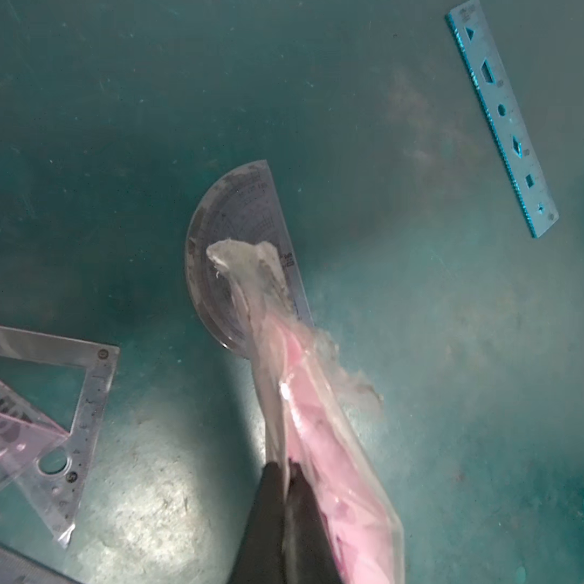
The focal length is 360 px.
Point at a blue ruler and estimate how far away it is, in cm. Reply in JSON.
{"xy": [467, 19], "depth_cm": 23.7}
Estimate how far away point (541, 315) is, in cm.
26.3
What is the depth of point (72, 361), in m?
0.150
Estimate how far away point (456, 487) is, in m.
0.231
